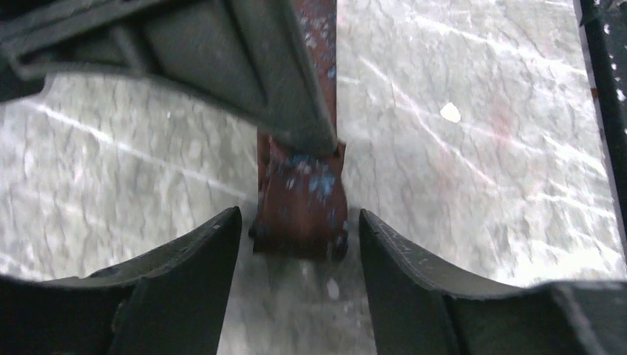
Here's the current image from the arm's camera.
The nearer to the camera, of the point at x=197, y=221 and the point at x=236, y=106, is the point at x=236, y=106.
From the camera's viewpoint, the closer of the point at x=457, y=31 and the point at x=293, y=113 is the point at x=293, y=113.
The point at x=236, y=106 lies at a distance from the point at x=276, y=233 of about 2.2 in.
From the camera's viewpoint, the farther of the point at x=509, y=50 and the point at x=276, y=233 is the point at x=509, y=50.
